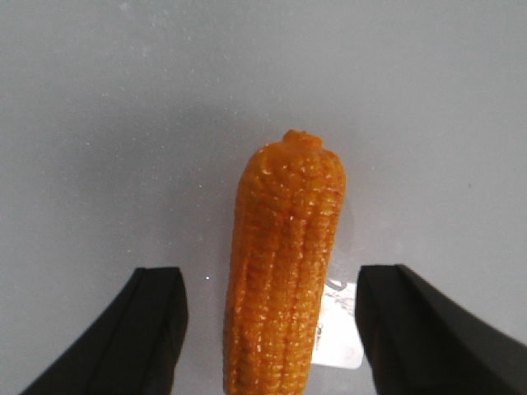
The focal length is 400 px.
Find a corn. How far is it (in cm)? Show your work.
Location: (291, 185)
Edge pixels: (231, 257), (325, 274)
Size in pixels = sqrt((325 - 231)^2 + (274 - 257)^2) = 96 px
True size: about 4.0 cm
Distance from the camera = focal length * true size / size in pixels = 400 * 4.0 / 96 = 16.7 cm
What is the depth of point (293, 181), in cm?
16.4
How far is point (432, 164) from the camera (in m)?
0.206
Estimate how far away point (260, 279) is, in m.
0.166
